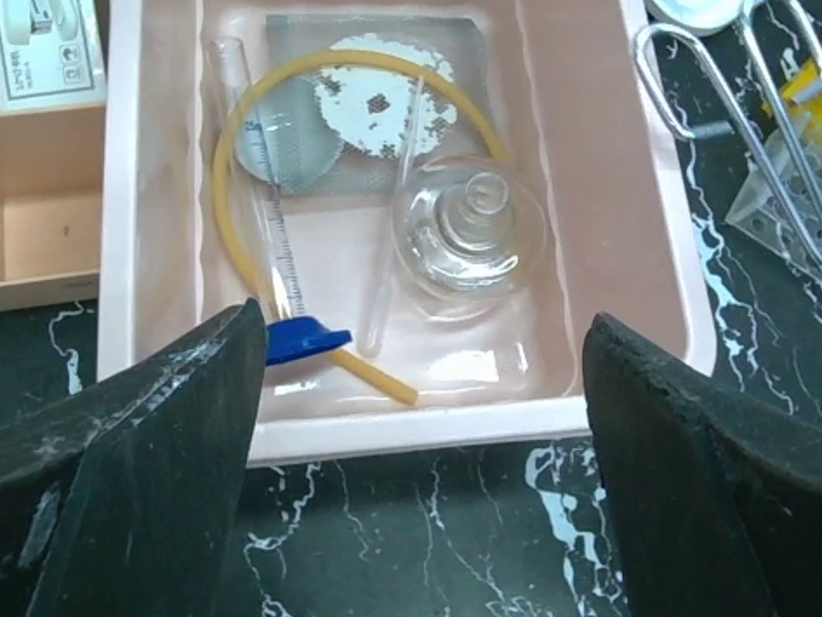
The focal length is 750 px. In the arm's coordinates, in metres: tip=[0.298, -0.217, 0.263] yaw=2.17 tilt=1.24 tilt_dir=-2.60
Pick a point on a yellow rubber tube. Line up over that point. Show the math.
Yellow rubber tube: pixel (311, 61)
Going straight down, the gripper lands at: (348, 441)
Gap right in the picture ≈ -0.030 m
Gap up in the picture ≈ 0.199 m
Picture right, in the arm's axes = (cos(yaw), sin(yaw)) = (cos(2.17), sin(2.17)) = (-0.564, 0.826)
Picture up, in the arm's axes = (-sin(yaw), cos(yaw)) = (-0.826, -0.564)
Move = gap right × picture right + gap up × picture up = -0.030 × (-0.564, 0.826) + 0.199 × (-0.826, -0.564) = (-0.147, -0.137) m
Goal = tip + move = (0.298, -0.217) + (-0.147, -0.137) = (0.151, -0.354) m
Length of the move = √((-0.147)² + (-0.137)²) = 0.201 m
Lined up before moving (within 0.02 m)? 0.201 ≥ 0.02, so no
